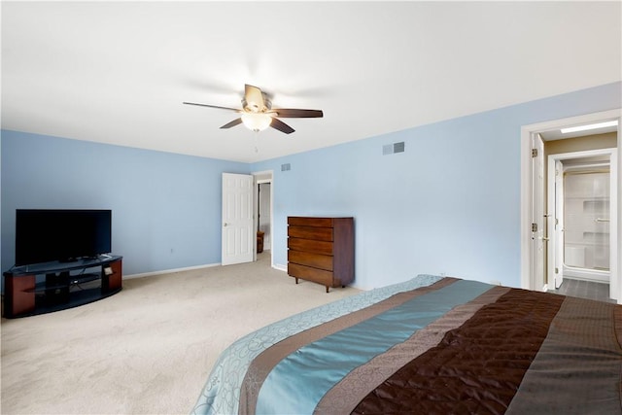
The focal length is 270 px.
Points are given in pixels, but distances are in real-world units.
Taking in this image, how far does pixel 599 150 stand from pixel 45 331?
6945mm

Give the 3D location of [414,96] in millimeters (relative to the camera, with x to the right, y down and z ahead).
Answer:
(1020, -1092, 2684)

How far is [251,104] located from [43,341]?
2904 mm

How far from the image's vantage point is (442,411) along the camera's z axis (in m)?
0.74

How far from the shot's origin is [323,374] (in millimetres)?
891

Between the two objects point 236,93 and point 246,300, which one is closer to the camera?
point 236,93

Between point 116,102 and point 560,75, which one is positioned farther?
point 116,102

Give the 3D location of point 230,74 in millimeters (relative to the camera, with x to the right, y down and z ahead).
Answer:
(-653, -1085, 2219)

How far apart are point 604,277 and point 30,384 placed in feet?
24.4

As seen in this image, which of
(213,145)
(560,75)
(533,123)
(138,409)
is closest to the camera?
(138,409)

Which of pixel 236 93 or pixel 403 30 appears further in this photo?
pixel 236 93

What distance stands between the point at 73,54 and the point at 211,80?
93 centimetres

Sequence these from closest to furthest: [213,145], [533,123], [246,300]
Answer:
[533,123], [246,300], [213,145]

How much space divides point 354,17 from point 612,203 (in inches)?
184

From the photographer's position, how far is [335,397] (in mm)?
803

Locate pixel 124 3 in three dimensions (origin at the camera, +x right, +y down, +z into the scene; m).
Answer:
(-1.00, -1.10, 1.47)

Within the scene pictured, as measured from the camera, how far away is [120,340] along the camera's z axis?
2547 mm

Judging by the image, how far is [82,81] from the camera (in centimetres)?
234

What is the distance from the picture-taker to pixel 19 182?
3.88 meters

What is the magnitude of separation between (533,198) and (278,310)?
10.0ft

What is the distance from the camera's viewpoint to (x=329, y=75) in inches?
89.0

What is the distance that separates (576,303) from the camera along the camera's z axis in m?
1.60

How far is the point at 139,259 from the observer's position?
16.0 ft
